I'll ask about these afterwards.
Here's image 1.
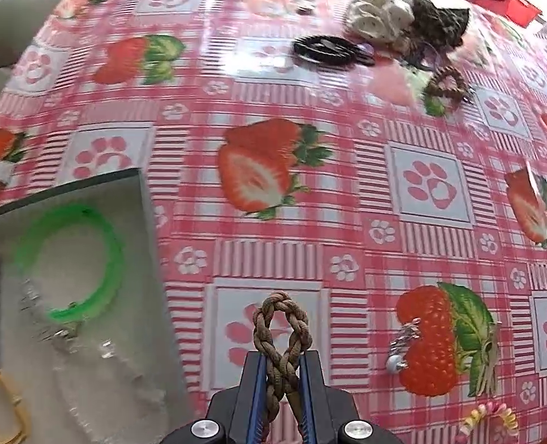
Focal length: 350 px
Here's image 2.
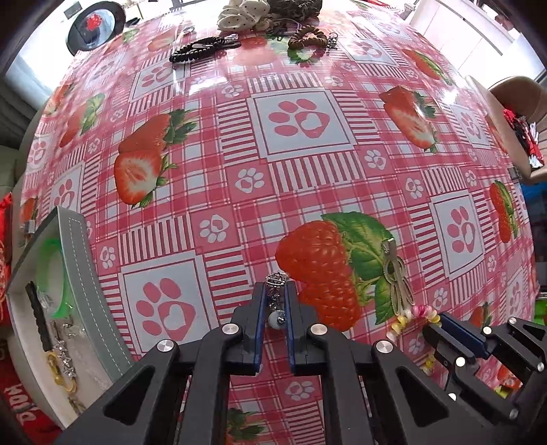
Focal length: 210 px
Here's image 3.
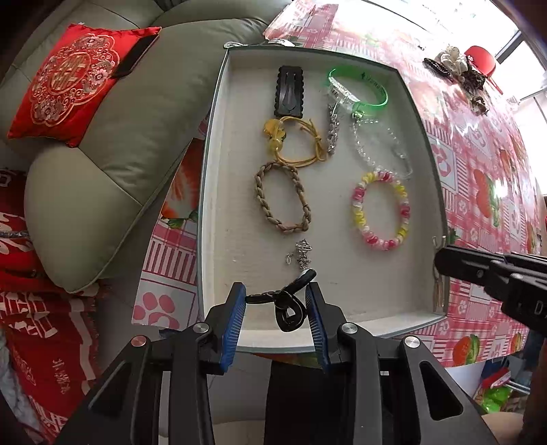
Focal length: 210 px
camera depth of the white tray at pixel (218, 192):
6.8 in
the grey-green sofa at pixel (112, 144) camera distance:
11.4 in
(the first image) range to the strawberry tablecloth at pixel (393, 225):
9.6 in
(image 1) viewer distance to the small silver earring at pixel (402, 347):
8.1 in
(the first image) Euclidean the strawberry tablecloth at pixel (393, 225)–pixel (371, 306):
2.5 in
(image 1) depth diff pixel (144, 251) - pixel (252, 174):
-1.6 in
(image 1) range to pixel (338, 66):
12.2 in
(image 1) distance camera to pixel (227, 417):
3.2 in
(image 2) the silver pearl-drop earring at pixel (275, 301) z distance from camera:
4.8 in
